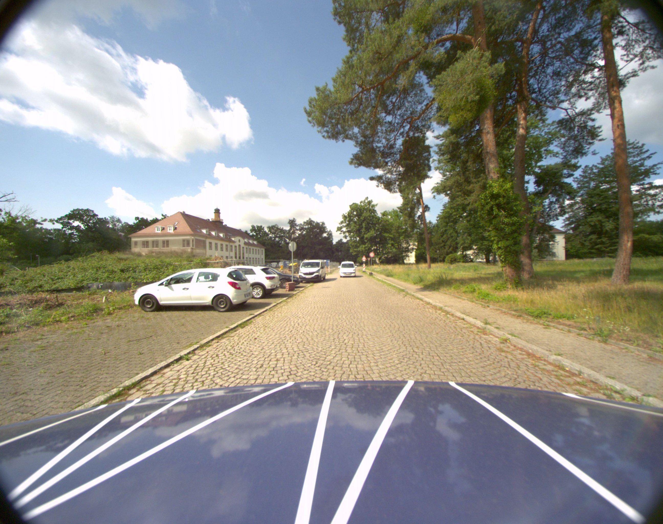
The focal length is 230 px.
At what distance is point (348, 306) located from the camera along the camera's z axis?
8.77 m

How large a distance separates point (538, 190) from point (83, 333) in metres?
58.4

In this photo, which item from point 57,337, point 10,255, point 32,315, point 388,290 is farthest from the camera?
point 10,255

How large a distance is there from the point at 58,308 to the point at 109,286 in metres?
8.86

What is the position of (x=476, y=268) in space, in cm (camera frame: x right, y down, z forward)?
(1699, 41, 2745)

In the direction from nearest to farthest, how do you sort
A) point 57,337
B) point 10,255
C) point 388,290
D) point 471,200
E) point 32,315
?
1. point 57,337
2. point 32,315
3. point 388,290
4. point 471,200
5. point 10,255

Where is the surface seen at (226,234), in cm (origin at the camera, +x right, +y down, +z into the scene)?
(-3530, -989, 7728)

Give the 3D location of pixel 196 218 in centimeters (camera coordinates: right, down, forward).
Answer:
(-4039, -1367, 6900)

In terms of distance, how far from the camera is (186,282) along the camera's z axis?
9.29 metres

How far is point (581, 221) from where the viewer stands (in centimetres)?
6073

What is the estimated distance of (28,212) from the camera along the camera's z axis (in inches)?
1646

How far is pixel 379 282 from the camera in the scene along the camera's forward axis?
19.8m

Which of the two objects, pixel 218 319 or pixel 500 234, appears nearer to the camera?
pixel 218 319

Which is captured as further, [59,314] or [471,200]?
[471,200]

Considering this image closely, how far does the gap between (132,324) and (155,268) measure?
13.9 meters

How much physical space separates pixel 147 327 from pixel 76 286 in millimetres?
15414

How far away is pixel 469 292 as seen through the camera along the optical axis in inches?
381

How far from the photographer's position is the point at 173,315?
8026mm

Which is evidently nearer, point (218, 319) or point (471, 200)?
point (218, 319)

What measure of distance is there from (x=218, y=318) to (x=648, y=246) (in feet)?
335

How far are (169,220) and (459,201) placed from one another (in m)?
69.0

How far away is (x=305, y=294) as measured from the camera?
13.1m

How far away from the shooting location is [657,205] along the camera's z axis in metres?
53.2
